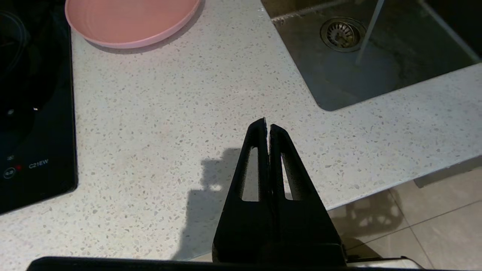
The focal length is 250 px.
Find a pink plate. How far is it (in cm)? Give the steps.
Position in the image: (132, 19)
Opposite edges: (69, 24), (185, 24)
Size in the image = 185 - 69 = 116 px
Real size ~ 15.3 cm
Distance = focal length * real size / size in the image = 250 * 15.3 / 116 = 33.0 cm
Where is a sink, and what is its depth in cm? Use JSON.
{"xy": [395, 75], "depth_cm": 56.4}
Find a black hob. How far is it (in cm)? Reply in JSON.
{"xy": [33, 105], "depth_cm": 30.6}
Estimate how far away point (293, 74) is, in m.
0.316
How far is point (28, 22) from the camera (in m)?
0.362
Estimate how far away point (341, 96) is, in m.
0.549
